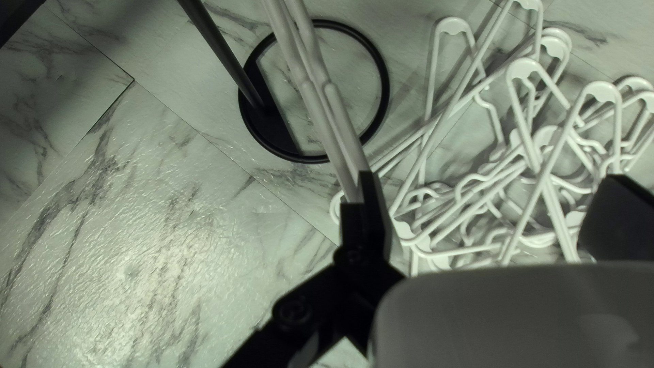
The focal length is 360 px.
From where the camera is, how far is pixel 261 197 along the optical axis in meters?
0.386

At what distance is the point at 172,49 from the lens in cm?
42.2

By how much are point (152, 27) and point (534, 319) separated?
0.480 m

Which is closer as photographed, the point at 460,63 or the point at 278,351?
the point at 278,351

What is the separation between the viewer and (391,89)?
0.396 m

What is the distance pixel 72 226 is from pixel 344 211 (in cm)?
38.1

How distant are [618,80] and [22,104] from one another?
641 mm

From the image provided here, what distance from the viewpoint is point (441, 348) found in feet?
0.226

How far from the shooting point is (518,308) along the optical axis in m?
0.074

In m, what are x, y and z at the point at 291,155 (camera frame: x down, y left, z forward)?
(-0.039, 0.038, 0.384)

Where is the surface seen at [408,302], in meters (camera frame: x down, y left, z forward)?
(0.022, -0.016, 0.077)

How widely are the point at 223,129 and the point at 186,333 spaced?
211mm

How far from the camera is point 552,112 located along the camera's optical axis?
37.6cm

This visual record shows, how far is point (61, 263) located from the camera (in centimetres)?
39.0

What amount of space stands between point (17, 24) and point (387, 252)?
545mm

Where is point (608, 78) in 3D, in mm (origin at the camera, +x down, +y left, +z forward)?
(-117, -285, 381)

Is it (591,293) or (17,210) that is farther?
(17,210)

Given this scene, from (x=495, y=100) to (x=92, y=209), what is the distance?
436 millimetres

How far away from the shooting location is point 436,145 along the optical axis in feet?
1.249

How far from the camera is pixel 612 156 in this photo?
33.9cm

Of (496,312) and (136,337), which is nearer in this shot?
(496,312)

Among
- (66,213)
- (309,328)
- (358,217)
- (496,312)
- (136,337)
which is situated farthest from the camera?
(66,213)

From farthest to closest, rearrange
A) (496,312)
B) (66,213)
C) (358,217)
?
(66,213)
(358,217)
(496,312)
